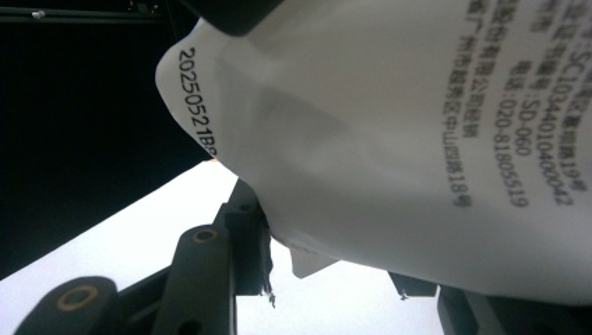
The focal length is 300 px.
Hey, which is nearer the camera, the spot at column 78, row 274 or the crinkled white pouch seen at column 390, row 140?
the crinkled white pouch seen at column 390, row 140
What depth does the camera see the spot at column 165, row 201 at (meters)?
0.434 meters
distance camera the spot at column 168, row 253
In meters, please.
0.319 meters
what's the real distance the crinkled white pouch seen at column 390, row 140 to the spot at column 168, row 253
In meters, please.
0.315 meters
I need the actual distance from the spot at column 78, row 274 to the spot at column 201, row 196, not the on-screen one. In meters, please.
0.168 meters
